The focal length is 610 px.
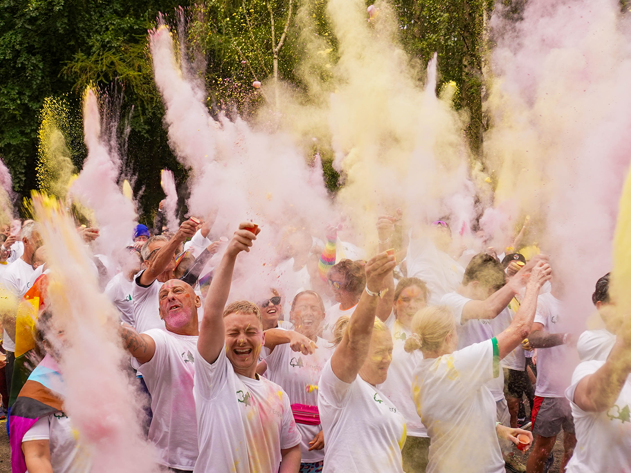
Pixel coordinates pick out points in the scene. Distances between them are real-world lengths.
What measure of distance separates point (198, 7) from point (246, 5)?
197 cm

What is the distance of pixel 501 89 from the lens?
1011 cm

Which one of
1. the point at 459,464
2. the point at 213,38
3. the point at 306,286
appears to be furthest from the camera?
the point at 213,38

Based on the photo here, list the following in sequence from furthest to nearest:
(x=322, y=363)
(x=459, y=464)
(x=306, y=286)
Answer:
1. (x=306, y=286)
2. (x=322, y=363)
3. (x=459, y=464)

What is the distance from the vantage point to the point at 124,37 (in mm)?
15519

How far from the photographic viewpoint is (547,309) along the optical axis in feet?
16.6

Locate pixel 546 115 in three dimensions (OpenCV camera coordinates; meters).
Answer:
(2.40, -1.25, 6.35)

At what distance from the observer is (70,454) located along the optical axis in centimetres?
267

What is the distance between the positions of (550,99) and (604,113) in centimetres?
158

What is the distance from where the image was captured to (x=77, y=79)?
1520 cm

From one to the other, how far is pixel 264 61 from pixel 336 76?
12.3 feet

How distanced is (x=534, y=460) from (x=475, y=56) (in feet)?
31.1

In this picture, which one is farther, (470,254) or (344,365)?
(470,254)

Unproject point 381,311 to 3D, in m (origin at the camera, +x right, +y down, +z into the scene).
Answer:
(0.43, 0.48, 3.94)

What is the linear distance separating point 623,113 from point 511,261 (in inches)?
55.7

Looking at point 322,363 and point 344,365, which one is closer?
point 344,365

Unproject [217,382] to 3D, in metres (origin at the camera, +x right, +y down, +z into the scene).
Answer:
(-0.45, 0.67, 2.79)

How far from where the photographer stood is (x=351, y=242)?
6.65 meters

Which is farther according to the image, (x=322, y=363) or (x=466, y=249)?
(x=466, y=249)

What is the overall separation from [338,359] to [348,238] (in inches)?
162

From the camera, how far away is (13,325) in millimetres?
4363

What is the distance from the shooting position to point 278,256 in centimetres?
575

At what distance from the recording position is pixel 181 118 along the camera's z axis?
42.4 ft
